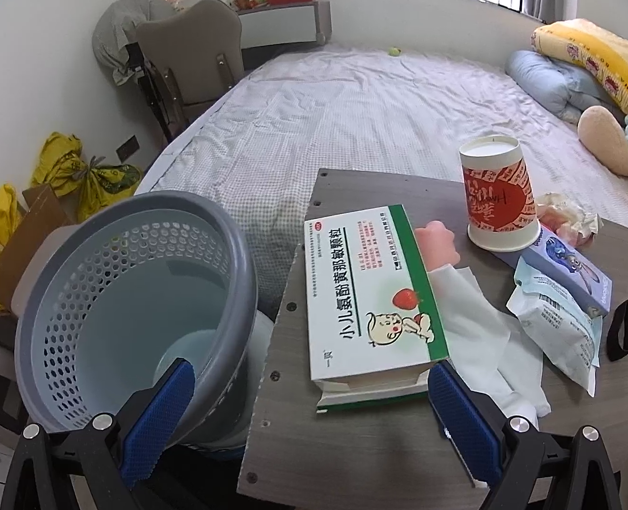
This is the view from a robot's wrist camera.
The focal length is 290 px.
Distance of point <534, 155> from the lens? Round it. Tell me briefly.
That's 52 cm.

the depth at point <504, 152>? Round it. Tell me briefly.
It's 17 cm away.

Please identify which of point <140, 112> and point <360, 101> is nearest the camera. Tell me briefly.
Pretty sure it's point <360, 101>.

Give the depth of point <444, 397> relative to the camera. Round it. Tell me briefly.
Somewhere near 9 cm.

